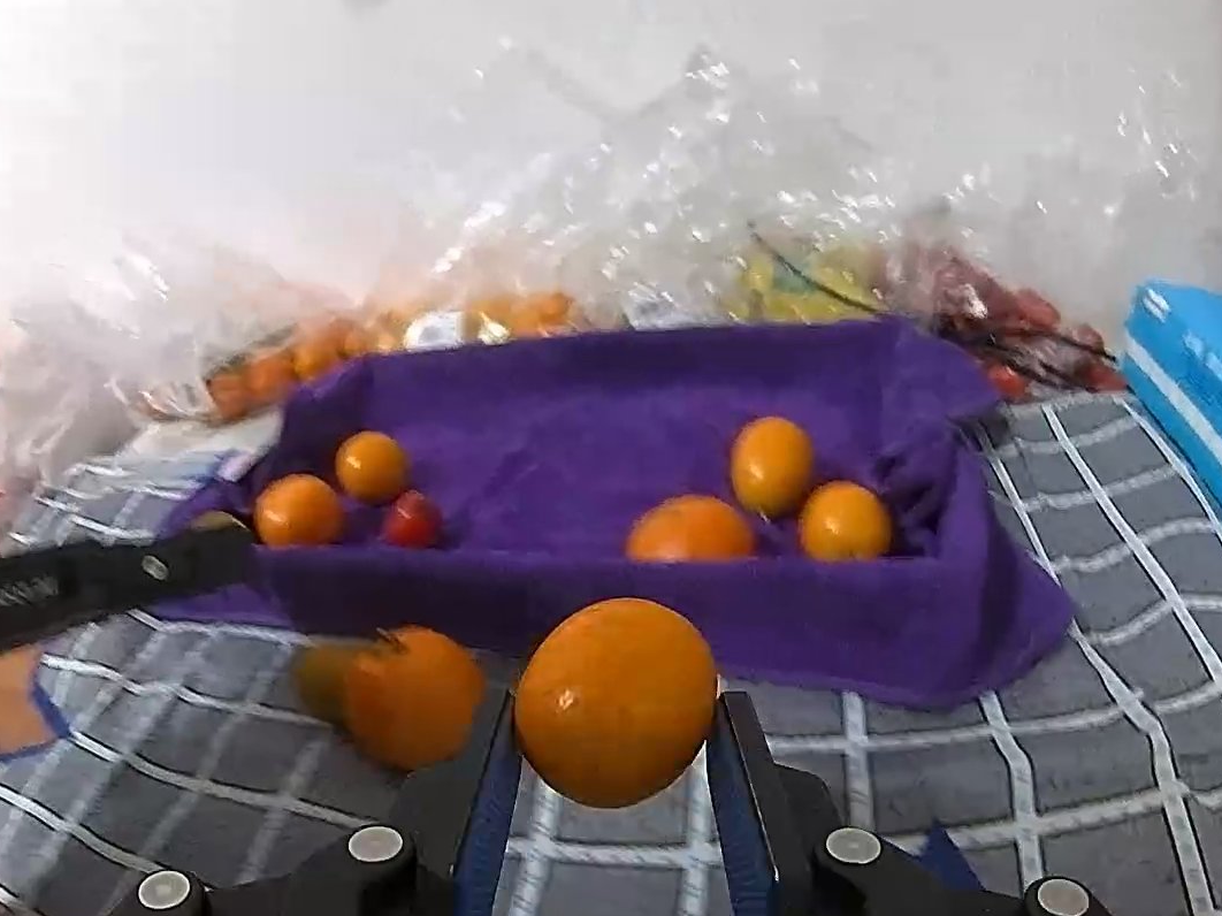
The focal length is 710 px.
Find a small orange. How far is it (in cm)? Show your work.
Position in the image: (687, 529)
Edges: (633, 528), (749, 528)
Size in the image = 749 - 633 = 116 px
Real size ≈ 3.9 cm
Depth = focal length * real size / size in the image = 710 * 3.9 / 116 = 23.9 cm
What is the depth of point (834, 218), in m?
0.35
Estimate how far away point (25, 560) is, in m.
0.12
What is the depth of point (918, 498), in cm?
23.1
